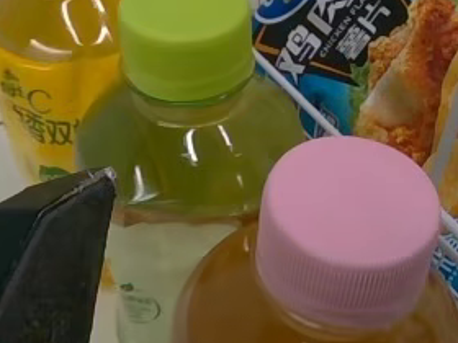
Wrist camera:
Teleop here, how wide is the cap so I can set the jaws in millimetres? 27 millimeters
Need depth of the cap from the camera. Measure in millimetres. 100 millimeters
